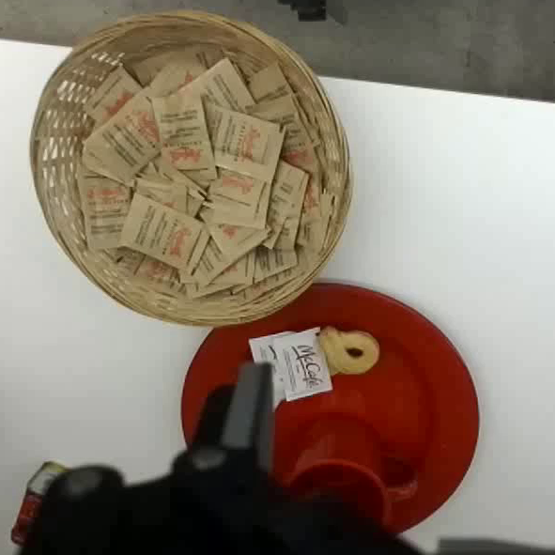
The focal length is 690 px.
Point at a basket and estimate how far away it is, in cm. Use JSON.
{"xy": [146, 36], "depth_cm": 46.6}
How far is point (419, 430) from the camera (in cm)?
62.2
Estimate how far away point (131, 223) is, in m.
0.511
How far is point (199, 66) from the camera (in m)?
0.486
